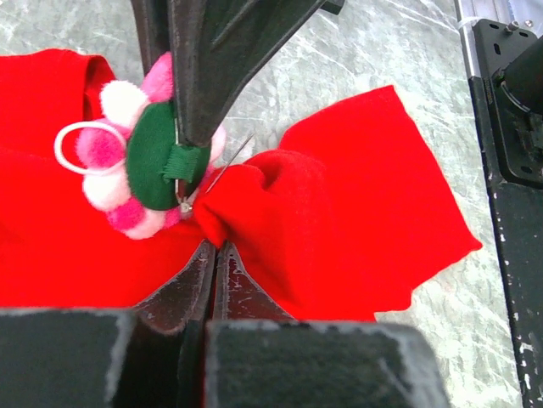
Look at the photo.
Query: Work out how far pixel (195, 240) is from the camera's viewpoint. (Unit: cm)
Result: 24.1 cm
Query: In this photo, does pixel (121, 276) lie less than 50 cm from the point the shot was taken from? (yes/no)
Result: Yes
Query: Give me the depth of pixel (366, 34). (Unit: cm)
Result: 37.7 cm
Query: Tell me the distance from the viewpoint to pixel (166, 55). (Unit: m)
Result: 0.118 m
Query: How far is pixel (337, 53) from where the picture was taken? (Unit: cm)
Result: 35.5 cm
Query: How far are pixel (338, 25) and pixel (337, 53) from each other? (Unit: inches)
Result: 1.6 in
